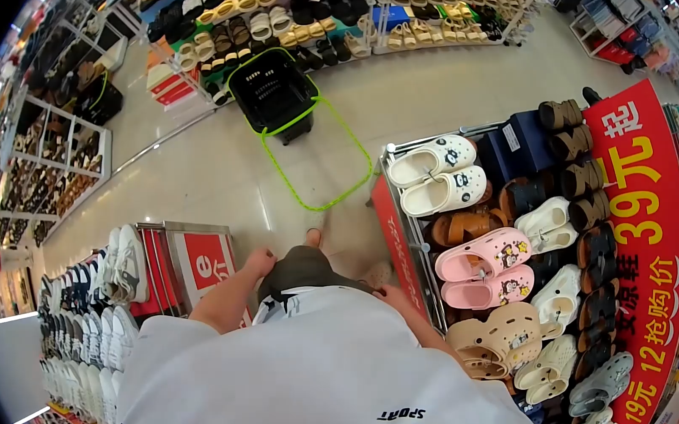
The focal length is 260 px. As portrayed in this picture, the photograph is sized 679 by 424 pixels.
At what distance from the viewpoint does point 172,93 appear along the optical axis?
1.342 m

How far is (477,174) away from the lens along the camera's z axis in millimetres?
612

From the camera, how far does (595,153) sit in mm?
549

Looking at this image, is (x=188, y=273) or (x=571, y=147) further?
(x=188, y=273)

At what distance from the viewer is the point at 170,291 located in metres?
0.797

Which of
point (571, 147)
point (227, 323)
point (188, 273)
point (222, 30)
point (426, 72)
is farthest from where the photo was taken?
point (426, 72)

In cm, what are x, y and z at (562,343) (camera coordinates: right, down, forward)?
(73.9, 43.0, 53.4)

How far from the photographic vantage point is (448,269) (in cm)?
61.8

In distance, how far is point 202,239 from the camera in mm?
1104

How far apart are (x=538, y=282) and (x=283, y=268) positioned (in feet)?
2.595

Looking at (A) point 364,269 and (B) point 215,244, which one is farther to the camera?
(A) point 364,269

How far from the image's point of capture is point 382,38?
4.934ft

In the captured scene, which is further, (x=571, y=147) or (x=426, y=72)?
(x=426, y=72)

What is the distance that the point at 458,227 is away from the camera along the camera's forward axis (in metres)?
0.648

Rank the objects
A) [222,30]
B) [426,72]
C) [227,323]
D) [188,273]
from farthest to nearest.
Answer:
[426,72] > [222,30] > [188,273] > [227,323]

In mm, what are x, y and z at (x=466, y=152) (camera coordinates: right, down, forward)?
(335, -161, 617)

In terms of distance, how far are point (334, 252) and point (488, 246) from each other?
41.56 inches

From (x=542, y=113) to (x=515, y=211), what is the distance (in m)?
0.322

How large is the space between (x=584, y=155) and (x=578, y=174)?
0.411 feet

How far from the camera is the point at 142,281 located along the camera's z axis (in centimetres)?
67.6

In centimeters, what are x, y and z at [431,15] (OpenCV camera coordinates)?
(66.5, -151.6, 145.6)

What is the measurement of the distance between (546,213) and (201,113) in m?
2.143

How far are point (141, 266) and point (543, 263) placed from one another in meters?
1.323
